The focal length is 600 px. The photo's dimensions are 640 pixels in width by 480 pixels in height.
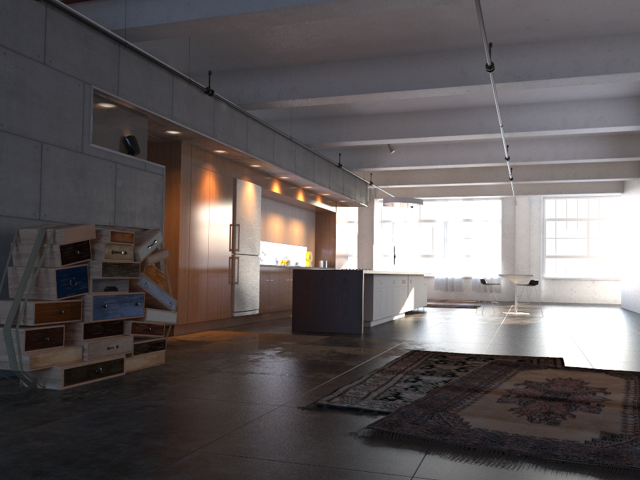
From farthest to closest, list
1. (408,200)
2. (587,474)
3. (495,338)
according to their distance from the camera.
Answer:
(408,200)
(495,338)
(587,474)

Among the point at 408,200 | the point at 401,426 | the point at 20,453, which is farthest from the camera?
the point at 408,200

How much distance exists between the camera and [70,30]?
18.9 feet

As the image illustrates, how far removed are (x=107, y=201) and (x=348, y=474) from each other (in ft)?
14.8

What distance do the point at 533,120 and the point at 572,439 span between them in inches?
332

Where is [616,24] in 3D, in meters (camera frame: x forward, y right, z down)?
(7.21, 3.58, -2.61)

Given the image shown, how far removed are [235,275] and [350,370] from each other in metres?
4.65

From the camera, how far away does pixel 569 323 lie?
1146cm

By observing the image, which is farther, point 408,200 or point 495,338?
point 408,200

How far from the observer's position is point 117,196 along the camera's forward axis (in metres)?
6.38

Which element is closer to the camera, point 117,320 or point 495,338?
point 117,320

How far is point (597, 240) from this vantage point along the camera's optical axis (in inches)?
816

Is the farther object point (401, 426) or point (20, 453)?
point (401, 426)

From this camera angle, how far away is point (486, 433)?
3257 mm

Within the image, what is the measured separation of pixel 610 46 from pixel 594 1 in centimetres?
112

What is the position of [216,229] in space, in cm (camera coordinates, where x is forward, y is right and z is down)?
(934, -160, -16)

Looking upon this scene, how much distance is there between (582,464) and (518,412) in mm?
996

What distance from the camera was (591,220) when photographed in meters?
20.8

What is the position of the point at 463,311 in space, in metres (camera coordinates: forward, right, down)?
(14.97, 3.62, 1.80)

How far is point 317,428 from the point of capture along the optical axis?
11.3 feet

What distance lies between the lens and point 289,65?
29.4 ft

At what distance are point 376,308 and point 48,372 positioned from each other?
6.47 m

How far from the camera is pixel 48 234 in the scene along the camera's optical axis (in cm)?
473
